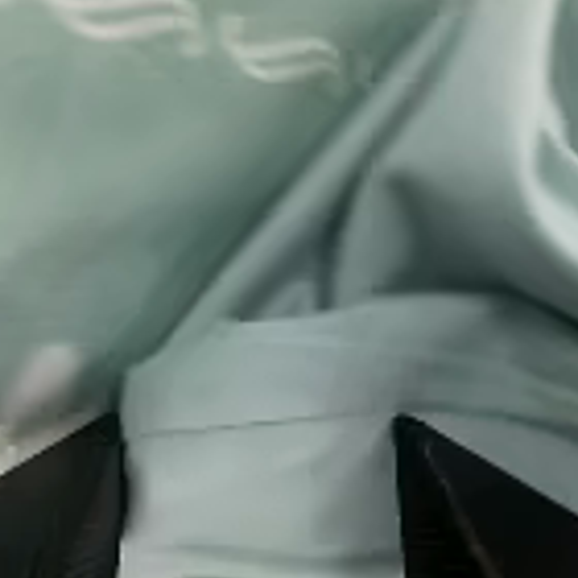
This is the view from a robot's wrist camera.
the surface at x=80, y=43 distance from lens (mm): 138
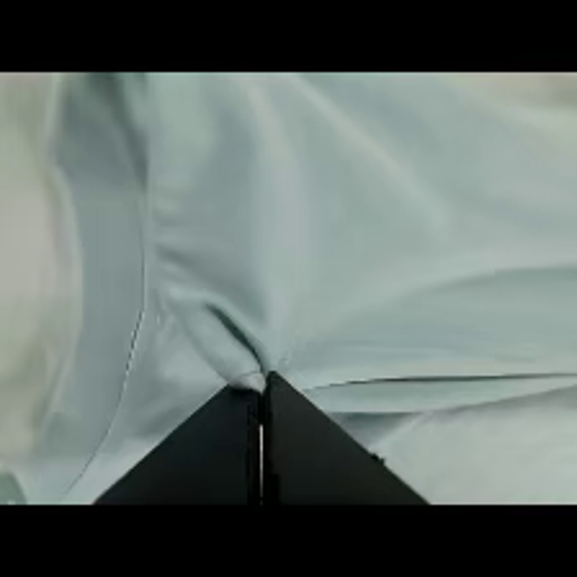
the surface at x=16, y=91 distance from lens (mm): 191
